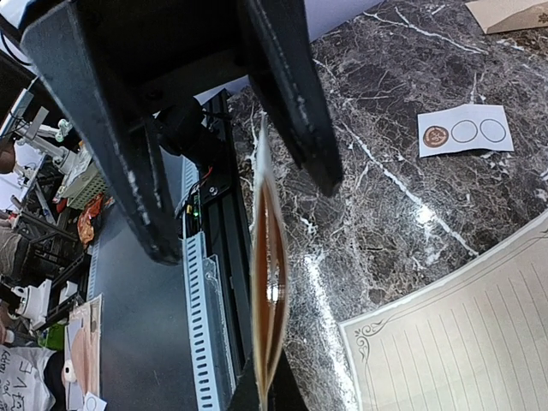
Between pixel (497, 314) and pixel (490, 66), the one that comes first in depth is pixel (497, 314).
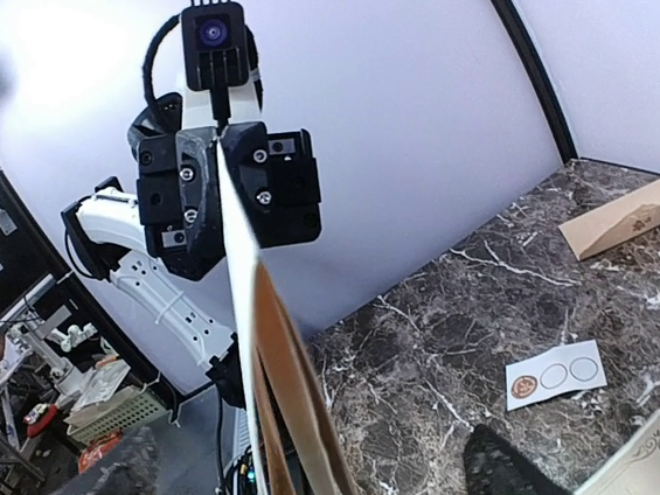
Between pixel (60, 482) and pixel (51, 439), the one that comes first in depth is pixel (60, 482).
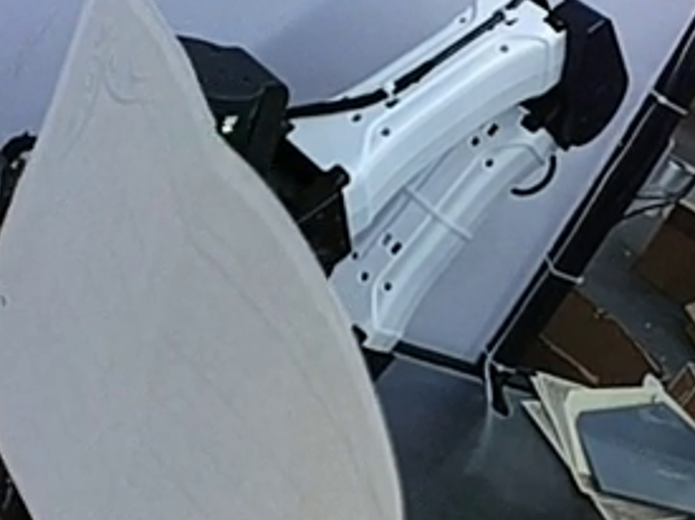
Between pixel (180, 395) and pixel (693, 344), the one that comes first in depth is pixel (180, 395).
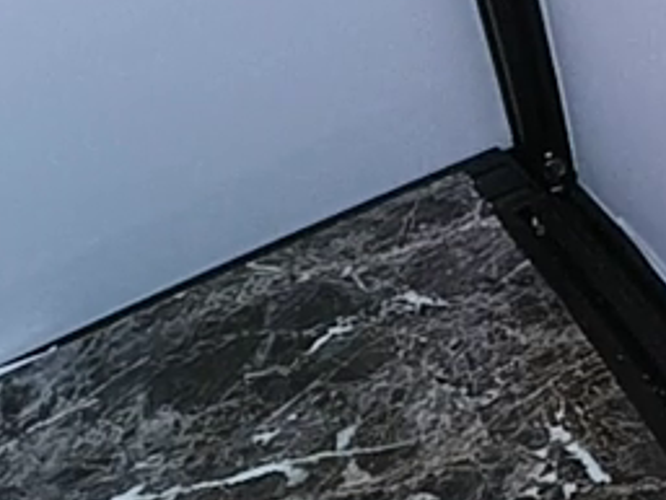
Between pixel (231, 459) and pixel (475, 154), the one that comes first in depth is pixel (231, 459).
